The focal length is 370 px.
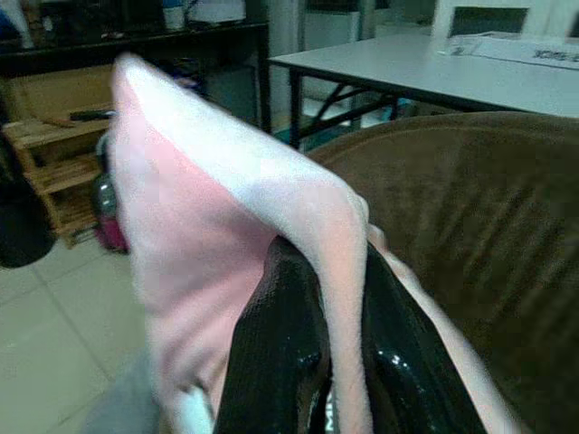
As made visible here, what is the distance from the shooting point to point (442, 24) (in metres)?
1.275

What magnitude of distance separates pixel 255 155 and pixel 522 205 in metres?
0.536

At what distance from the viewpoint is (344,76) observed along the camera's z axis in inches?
34.41

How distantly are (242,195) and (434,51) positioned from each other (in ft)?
3.766

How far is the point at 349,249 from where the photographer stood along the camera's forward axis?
67mm

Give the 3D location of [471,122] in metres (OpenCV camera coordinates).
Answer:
(0.301, -0.151, 0.603)

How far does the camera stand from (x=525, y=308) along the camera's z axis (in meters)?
0.497

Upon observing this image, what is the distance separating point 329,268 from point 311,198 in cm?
1.6

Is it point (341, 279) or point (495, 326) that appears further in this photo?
point (495, 326)

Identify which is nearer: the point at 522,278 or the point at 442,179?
the point at 522,278

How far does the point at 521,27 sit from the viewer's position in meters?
1.103

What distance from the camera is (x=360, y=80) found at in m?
0.847

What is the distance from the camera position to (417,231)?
62.3cm

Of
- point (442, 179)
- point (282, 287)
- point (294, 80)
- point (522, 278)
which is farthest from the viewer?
point (294, 80)

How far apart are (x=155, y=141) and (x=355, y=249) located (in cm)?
9.3

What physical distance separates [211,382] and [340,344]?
84 millimetres

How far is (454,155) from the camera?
1.949 feet

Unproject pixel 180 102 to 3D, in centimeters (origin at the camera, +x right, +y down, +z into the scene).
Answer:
(-4.0, -4.1, 13.4)

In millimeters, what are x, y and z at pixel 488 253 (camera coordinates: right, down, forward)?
(295, 58, 542)

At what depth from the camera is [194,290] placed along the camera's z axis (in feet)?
0.407

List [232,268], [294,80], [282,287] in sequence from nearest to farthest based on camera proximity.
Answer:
[282,287]
[232,268]
[294,80]

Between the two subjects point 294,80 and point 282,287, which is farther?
point 294,80

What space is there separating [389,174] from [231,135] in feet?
1.808
